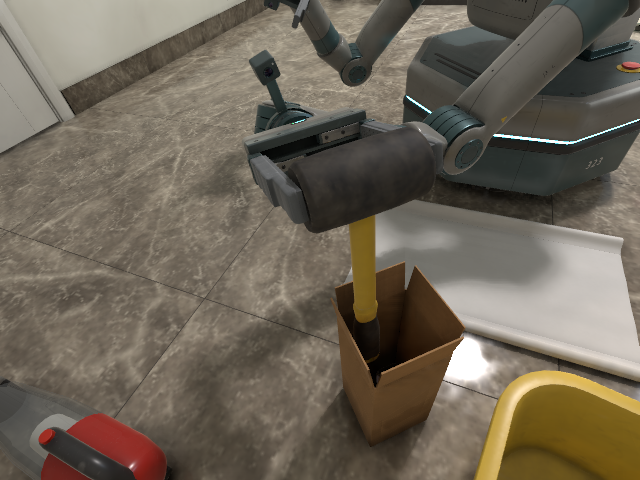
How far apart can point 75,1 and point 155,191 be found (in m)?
1.00

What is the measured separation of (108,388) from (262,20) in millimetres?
2412

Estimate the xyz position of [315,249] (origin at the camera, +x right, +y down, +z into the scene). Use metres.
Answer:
(-0.011, 0.022, 0.821)

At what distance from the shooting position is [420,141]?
0.821ft

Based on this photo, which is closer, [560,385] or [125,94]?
[560,385]

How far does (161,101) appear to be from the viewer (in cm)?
151.1

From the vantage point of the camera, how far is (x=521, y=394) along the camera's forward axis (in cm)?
42.0

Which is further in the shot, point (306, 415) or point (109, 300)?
point (109, 300)

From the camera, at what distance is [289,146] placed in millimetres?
365

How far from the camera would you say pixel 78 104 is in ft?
4.86

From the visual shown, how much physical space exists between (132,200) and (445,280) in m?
0.88

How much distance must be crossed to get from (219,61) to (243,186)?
1144mm

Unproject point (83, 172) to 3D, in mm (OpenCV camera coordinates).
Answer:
(-780, -223, 1153)

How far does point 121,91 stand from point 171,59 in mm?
381

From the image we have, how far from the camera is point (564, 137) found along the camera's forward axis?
72.9 centimetres

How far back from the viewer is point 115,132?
133.9cm

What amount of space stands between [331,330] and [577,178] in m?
0.69

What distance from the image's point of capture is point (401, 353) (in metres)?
0.56

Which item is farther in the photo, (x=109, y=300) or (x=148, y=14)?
(x=148, y=14)

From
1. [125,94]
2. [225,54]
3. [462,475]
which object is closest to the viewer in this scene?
[462,475]

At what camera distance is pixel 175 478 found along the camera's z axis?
1.704ft

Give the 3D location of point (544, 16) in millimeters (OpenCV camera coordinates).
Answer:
(360, -358, 560)

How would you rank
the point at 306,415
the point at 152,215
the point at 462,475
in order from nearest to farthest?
the point at 462,475, the point at 306,415, the point at 152,215
